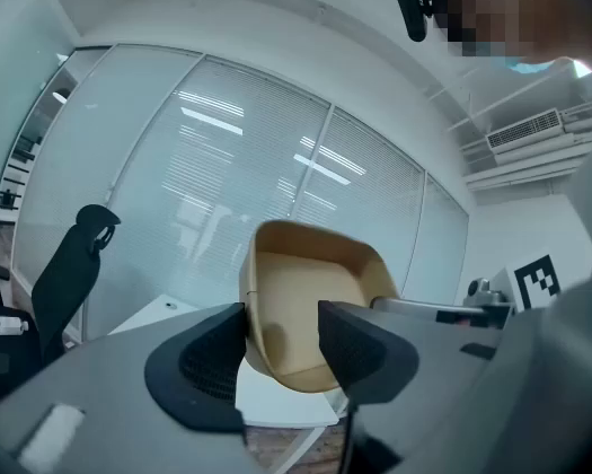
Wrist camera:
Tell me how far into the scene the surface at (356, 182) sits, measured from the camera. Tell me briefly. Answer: I'd estimate 45.6 inches.
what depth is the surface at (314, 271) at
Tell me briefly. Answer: About 5.7 inches.
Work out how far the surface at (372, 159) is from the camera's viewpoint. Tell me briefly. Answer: 47.6 inches, roughly.
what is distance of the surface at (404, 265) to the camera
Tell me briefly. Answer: Depth: 51.2 inches.
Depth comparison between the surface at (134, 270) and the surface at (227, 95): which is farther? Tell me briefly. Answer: I'd go with the surface at (227, 95).
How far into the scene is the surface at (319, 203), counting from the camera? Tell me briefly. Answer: Somewhere near 42.2 inches.
